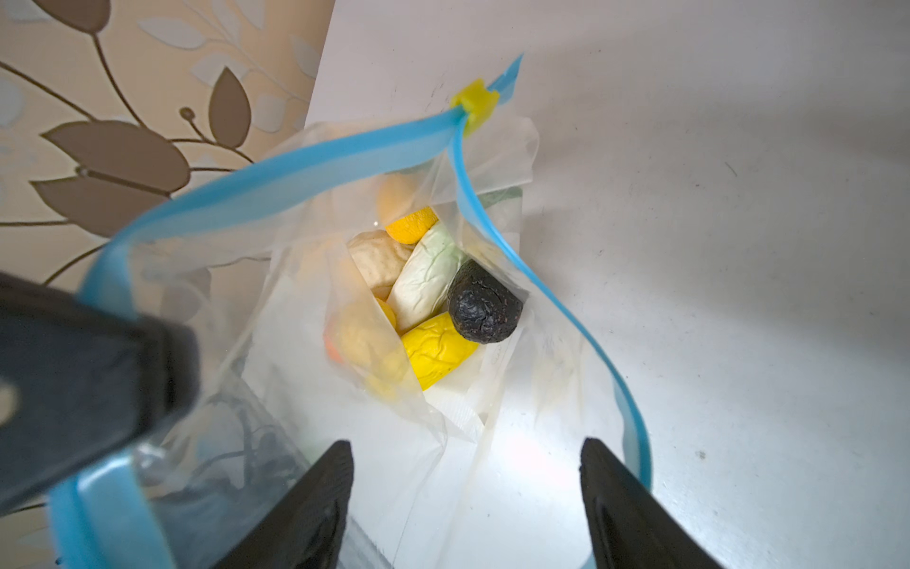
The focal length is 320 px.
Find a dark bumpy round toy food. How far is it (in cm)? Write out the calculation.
Pixel: (485, 309)
Edges: (451, 283), (510, 334)
Span in pixels = sqrt((510 - 451)^2 + (334 - 283)^2) = 78 px
Physical span ≈ 5.3 cm
Depth = focal length * physical span / span in pixels = 320 * 5.3 / 78 = 21.7 cm
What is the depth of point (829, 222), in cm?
17.1
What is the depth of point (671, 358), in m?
0.20
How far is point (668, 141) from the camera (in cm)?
22.1
